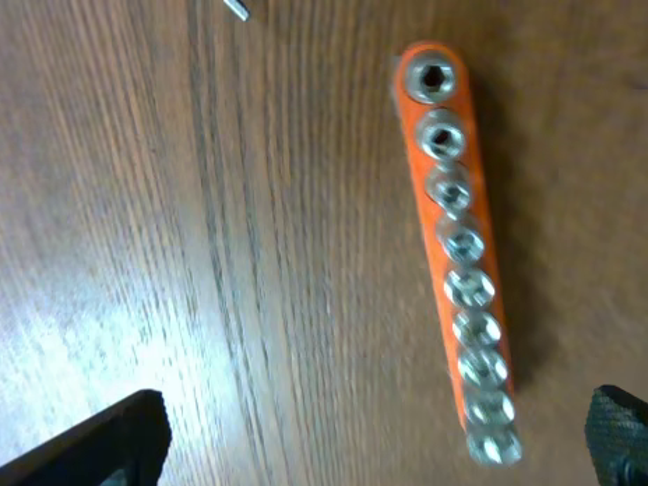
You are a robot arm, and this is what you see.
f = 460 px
[request] The orange socket rail at (430,85): lateral and vertical shift needed to align the TCP (cm)?
[reply] 1.2 right, 6.1 up
[request] What's the camera's distance to the orange socket rail at (430,85) (cm)?
[reply] 10.0
